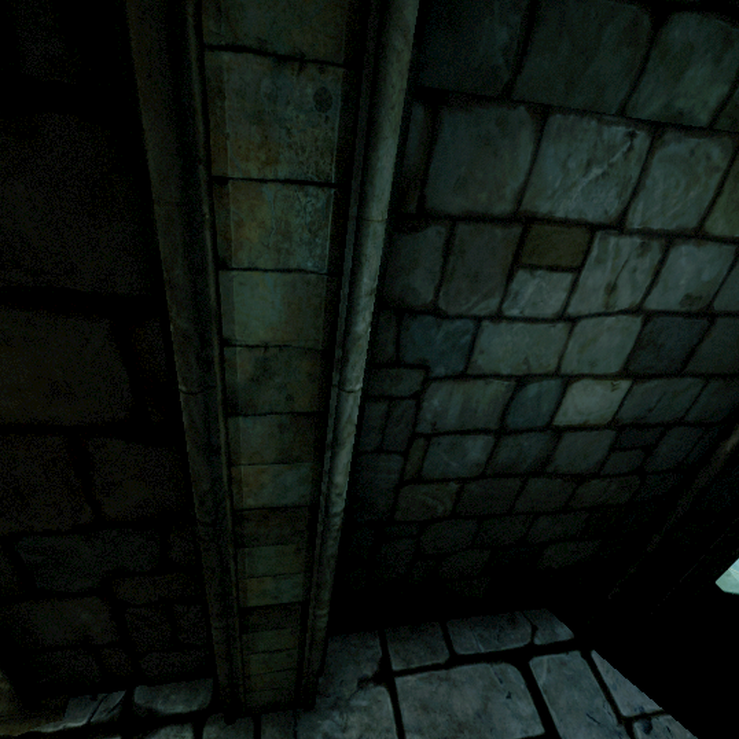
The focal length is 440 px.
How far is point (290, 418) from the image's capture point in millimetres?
1360

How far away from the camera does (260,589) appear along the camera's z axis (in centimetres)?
187

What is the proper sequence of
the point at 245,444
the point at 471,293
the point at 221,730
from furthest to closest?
1. the point at 221,730
2. the point at 471,293
3. the point at 245,444

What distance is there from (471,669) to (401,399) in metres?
2.20

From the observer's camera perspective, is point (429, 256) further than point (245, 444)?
Yes

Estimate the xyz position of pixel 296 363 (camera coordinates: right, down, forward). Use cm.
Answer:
(-21, -2, 125)

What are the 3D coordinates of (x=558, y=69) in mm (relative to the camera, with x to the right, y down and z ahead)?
(557, -887, 1279)

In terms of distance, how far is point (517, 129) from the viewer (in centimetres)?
136

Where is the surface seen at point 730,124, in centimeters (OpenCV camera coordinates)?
(123, -84, 148)

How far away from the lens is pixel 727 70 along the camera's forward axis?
1.36 meters

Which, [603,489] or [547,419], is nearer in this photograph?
[547,419]

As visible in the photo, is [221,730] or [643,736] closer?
[221,730]

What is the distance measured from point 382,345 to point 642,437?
1.60 m

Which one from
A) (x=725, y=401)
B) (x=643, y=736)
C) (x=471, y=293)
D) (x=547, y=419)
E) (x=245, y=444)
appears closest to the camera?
(x=245, y=444)

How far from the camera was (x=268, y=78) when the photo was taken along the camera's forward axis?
2.79 ft

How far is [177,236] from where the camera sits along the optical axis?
0.97 meters

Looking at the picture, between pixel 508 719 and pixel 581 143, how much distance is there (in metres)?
3.18

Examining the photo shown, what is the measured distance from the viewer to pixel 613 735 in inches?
109

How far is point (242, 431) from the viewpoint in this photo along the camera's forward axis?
53.4 inches

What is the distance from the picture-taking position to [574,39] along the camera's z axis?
4.07 feet

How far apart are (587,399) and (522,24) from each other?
1.55m

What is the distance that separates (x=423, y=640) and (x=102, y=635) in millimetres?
1974

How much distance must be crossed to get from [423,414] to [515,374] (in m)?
0.44
